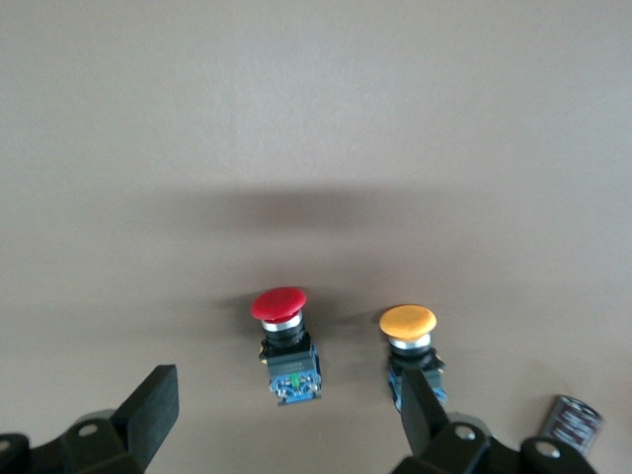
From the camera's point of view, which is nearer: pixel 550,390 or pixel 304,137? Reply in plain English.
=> That's pixel 304,137.
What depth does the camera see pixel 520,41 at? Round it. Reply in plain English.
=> Estimated at 25 cm.
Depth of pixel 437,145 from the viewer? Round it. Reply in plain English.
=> The camera is 26 cm from pixel 437,145.
